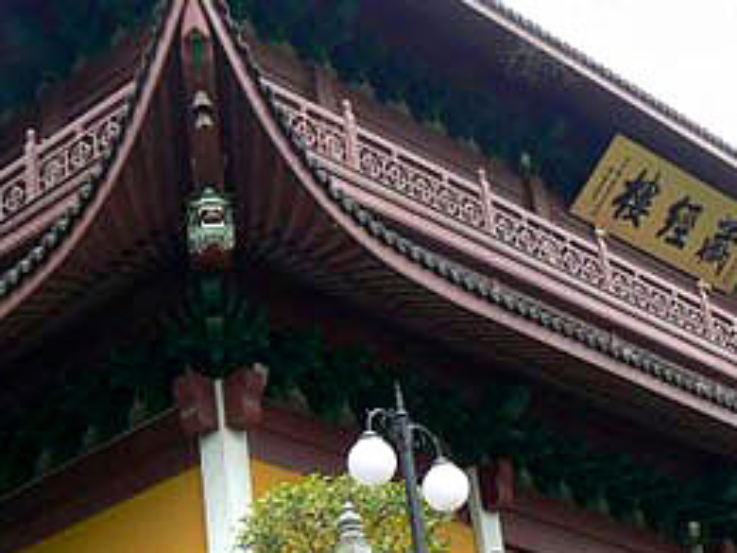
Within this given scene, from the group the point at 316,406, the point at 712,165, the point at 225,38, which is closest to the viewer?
the point at 225,38

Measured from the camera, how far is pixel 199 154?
10.1 metres

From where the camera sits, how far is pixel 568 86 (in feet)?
52.2

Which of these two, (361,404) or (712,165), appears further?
(712,165)

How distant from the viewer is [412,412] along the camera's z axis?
1219 centimetres

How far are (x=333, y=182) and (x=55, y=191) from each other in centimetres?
245

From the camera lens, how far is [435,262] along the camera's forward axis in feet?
36.4

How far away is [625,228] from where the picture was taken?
56.0ft

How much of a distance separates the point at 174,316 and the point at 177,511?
1.19m

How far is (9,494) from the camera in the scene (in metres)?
12.5

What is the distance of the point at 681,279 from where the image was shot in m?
17.9

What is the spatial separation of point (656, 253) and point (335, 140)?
5.95 meters

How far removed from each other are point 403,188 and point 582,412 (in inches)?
87.1

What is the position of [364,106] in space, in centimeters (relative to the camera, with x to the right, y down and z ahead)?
(-3, -133, 1456)

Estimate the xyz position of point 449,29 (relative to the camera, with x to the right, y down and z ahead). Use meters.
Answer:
(0.64, -1.97, 14.95)

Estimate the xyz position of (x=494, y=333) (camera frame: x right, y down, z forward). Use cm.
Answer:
(79, 36, 1175)

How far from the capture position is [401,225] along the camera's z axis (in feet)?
40.4

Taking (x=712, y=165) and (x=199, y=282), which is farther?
(x=712, y=165)

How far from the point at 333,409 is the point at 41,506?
2072 mm

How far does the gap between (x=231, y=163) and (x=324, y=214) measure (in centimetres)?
60

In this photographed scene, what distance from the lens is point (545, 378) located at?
41.6ft

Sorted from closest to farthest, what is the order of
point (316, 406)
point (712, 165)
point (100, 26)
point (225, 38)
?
point (225, 38)
point (316, 406)
point (100, 26)
point (712, 165)

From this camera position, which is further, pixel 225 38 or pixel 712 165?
pixel 712 165
